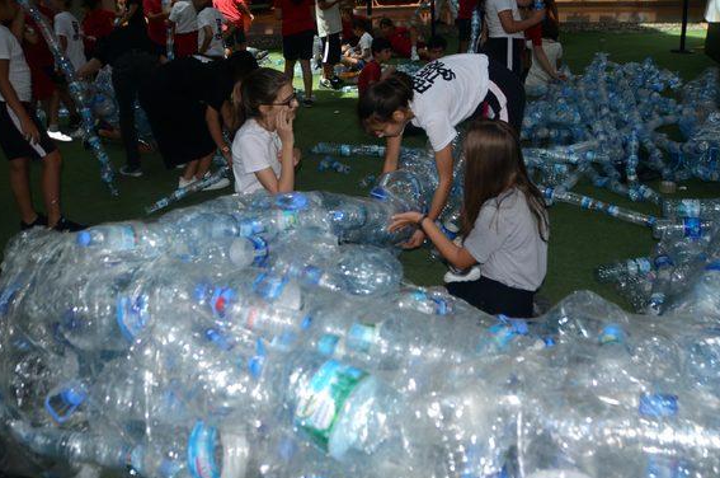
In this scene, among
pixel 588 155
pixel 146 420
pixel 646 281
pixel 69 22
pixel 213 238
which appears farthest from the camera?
pixel 69 22

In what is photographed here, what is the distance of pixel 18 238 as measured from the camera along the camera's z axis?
10.5ft

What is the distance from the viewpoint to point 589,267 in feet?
13.1

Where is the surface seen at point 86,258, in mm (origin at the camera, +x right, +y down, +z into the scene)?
(-1201, 86, 2729)

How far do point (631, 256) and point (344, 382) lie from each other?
2829 millimetres

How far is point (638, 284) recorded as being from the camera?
3633mm

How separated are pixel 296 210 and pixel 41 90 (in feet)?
17.2

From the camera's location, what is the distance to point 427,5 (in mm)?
14365

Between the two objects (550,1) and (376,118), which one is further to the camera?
(550,1)

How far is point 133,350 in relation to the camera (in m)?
2.40

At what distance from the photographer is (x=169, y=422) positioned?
7.52 ft

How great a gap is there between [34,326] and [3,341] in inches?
7.7

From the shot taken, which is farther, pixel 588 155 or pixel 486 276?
pixel 588 155

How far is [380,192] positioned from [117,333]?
1.97m

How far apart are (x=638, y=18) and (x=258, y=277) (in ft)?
52.2

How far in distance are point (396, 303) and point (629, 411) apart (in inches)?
37.6

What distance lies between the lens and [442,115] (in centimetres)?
344

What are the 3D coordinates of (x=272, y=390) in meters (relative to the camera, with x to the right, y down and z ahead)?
(-0.31, 0.54, 2.20)

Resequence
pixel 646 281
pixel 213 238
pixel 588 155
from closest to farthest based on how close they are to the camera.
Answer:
pixel 213 238, pixel 646 281, pixel 588 155

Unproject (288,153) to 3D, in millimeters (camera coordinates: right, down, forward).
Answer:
(-421, -508, 3631)

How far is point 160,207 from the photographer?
17.7 feet

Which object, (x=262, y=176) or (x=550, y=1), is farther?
(x=550, y=1)

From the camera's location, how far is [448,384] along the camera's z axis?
202cm
